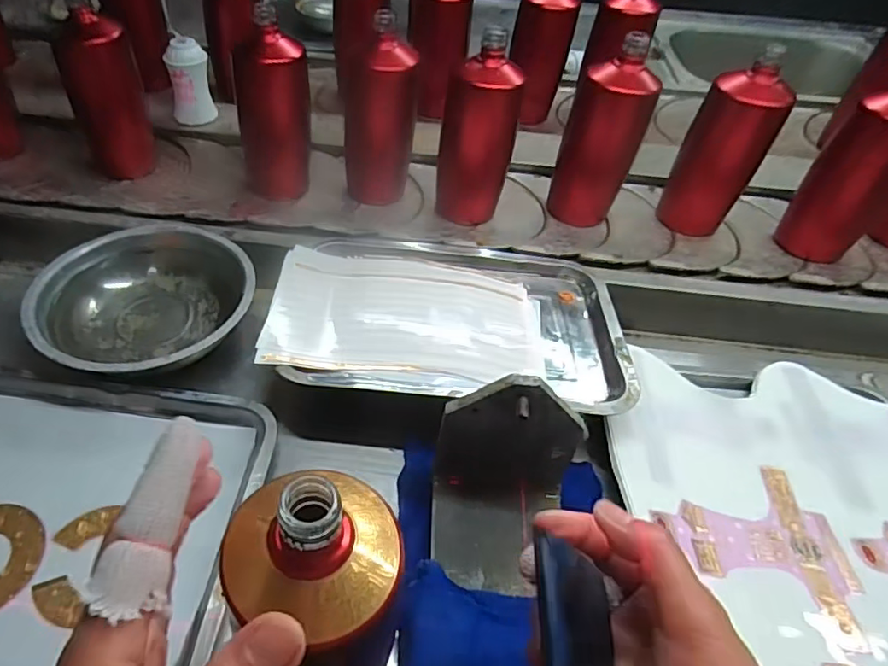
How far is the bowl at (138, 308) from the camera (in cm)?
55.4
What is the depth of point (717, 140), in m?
0.611
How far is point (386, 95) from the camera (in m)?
0.616
